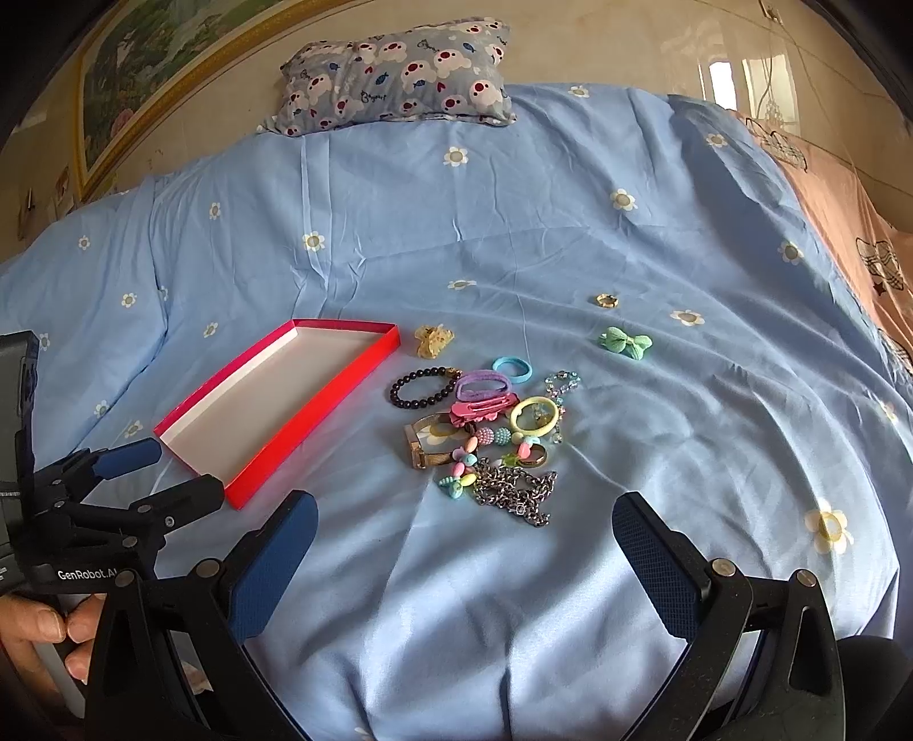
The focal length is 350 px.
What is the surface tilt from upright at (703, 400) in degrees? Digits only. 90
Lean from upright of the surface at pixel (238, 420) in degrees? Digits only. 88
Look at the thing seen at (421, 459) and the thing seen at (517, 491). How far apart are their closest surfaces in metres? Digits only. 0.02
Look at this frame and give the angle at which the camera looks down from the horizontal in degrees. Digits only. 33
